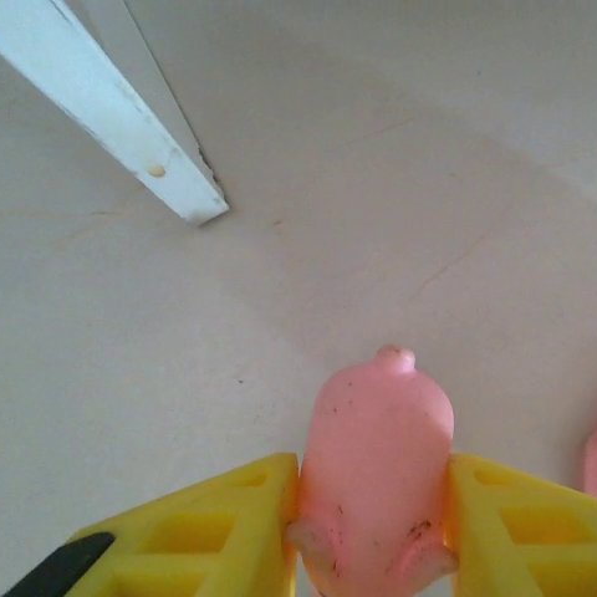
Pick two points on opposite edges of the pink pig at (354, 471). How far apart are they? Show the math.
Physical size ≈ 2.6 cm
Opposite edges: (301, 473), (444, 470)
Size in pixels = √((444 − 301)² + (473 − 470)²) = 143 px
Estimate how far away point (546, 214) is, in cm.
14.0
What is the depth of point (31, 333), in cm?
13.6
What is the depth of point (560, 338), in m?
0.133
